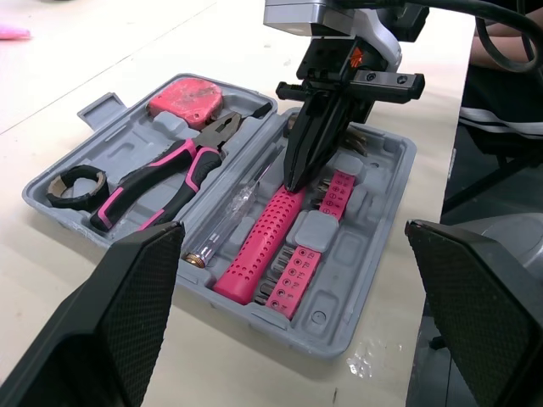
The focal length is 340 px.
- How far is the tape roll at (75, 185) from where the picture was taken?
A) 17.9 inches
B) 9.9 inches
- B
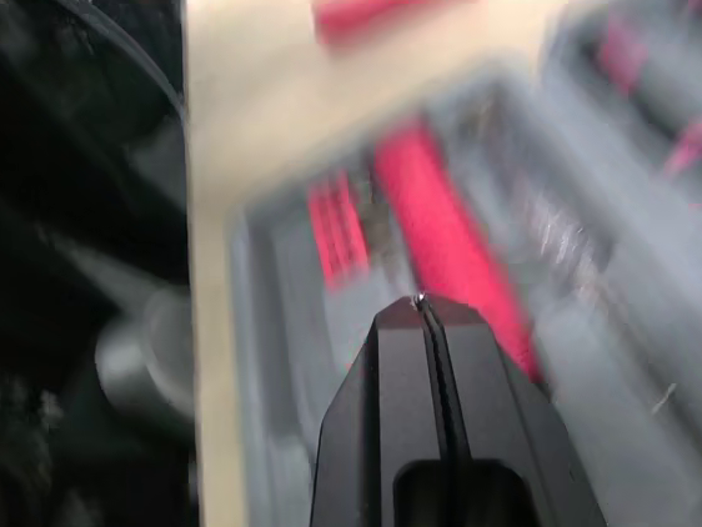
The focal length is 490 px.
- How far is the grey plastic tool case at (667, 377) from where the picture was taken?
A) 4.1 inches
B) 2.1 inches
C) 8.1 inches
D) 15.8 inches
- A
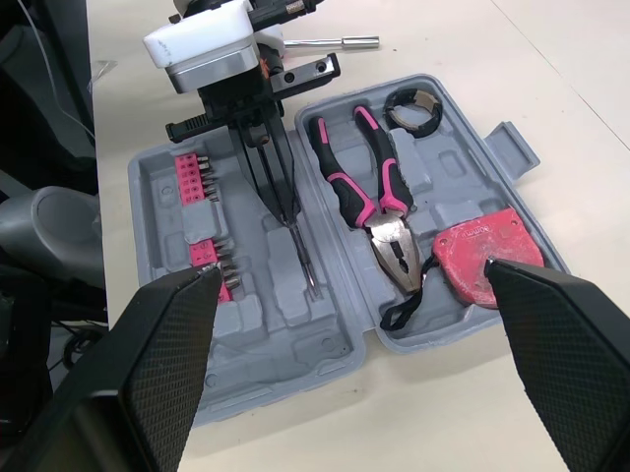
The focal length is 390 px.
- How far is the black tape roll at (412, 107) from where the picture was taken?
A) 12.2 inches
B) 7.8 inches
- A
